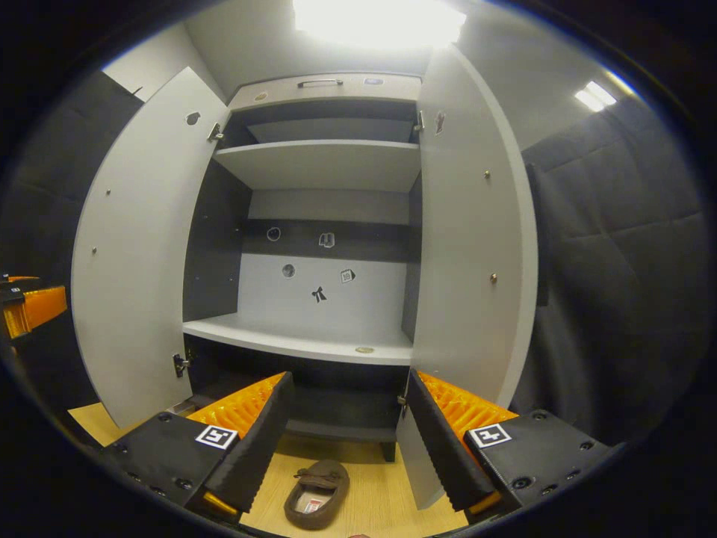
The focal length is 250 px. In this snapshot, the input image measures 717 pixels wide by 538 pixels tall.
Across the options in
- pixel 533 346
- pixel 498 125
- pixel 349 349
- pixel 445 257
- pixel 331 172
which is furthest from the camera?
pixel 533 346

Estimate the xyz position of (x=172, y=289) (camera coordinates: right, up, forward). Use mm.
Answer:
(-358, -43, 361)

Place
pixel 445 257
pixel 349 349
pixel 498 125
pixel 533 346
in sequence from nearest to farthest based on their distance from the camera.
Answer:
pixel 498 125 < pixel 445 257 < pixel 349 349 < pixel 533 346

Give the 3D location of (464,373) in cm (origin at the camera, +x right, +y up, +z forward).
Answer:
(9.8, -10.7, 18.5)

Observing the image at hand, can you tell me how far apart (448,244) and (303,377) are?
0.55 m

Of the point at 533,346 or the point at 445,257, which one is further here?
the point at 533,346

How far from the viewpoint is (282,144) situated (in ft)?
1.42

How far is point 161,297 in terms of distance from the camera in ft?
1.07

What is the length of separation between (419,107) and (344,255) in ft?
1.60

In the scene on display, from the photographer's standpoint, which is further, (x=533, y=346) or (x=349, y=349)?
(x=533, y=346)

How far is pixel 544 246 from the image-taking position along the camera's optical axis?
2.670ft

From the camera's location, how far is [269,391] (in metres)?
0.11

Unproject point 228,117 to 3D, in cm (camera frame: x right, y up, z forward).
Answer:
(-32.2, 43.6, 42.1)

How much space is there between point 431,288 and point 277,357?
1.667 feet

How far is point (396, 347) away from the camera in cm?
45.6

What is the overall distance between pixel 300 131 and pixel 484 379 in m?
0.73

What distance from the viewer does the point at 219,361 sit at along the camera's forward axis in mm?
514

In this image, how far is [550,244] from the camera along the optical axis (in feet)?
2.57

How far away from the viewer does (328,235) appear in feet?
2.27

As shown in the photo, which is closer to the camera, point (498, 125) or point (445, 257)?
point (498, 125)

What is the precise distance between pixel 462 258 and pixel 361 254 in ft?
1.52

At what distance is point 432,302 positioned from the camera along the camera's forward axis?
0.32 metres

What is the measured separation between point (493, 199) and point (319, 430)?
496 mm
